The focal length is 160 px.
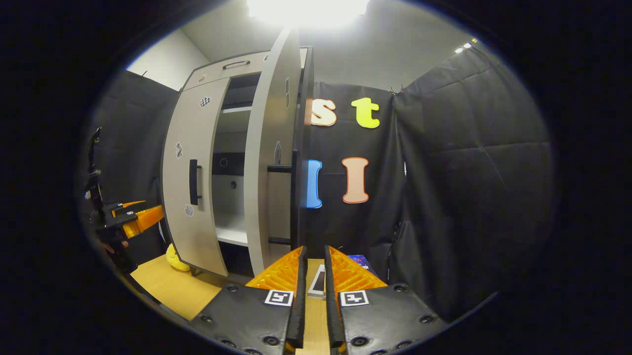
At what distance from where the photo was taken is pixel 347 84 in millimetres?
993

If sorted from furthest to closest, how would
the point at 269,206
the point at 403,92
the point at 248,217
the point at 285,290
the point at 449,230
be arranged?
the point at 403,92 > the point at 449,230 > the point at 269,206 > the point at 248,217 > the point at 285,290

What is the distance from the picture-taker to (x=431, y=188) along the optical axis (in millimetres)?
664

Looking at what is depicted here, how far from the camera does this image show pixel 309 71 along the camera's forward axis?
376mm

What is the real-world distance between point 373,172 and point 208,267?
1030mm

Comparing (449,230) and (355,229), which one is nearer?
(449,230)

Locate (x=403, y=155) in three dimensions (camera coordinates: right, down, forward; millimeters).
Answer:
(539, -186, 885)

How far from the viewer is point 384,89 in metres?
0.999

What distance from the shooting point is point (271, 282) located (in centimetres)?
7.7

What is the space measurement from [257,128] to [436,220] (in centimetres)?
85.3

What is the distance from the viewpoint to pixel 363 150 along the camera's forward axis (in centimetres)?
96.6

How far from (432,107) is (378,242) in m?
0.981

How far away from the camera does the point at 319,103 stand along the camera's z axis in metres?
0.984

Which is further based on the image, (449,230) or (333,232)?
(333,232)

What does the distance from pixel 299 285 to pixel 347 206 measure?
91.7cm

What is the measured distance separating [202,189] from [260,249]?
373 millimetres

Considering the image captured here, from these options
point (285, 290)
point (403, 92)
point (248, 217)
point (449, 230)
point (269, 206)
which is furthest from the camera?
point (403, 92)

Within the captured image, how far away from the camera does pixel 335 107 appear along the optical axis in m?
0.985

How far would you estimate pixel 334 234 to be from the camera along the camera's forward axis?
962 mm

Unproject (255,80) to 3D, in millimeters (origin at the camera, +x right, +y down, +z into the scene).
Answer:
(-220, -407, 426)

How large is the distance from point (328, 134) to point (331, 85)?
0.492m

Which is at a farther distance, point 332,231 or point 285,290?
point 332,231

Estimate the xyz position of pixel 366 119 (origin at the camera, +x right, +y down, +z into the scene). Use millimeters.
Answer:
(329, -477, 970)
